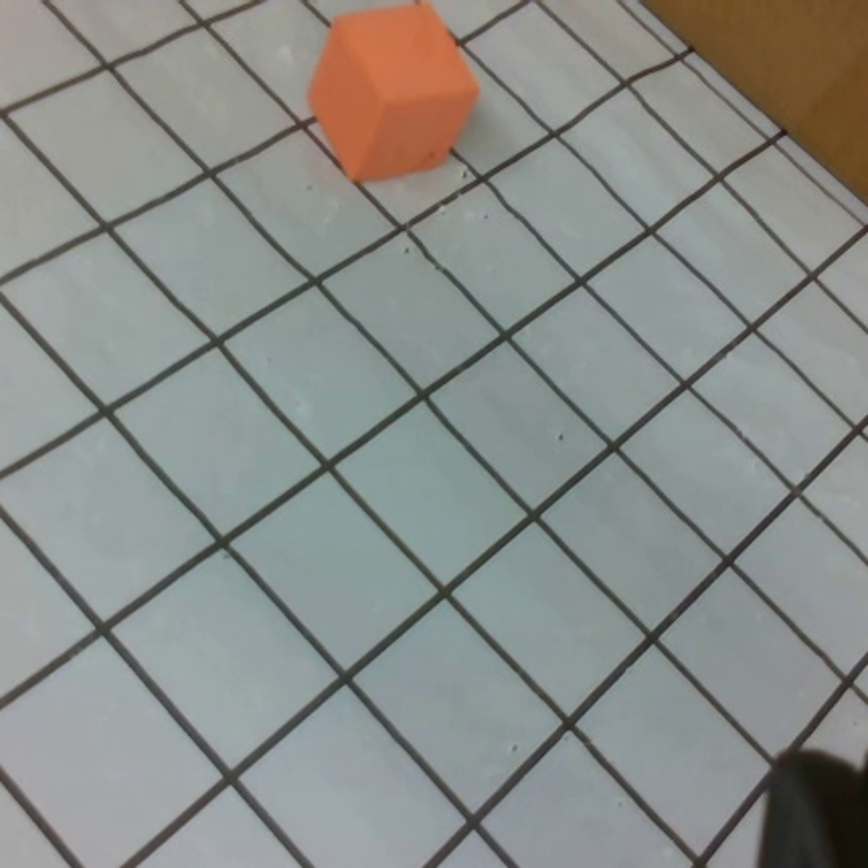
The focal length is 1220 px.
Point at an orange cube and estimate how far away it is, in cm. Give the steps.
Pixel: (395, 92)
Endpoints: (321, 124), (460, 55)
Apparent size = √((460 − 321)² + (124 − 55)²) = 155 px
Real size ≈ 4.9 cm
Distance from the camera = focal length × real size ÷ apparent size = 1220 × 4.9 ÷ 155 = 38.6 cm
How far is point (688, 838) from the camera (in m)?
0.326
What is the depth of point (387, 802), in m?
0.305
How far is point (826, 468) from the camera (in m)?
0.399
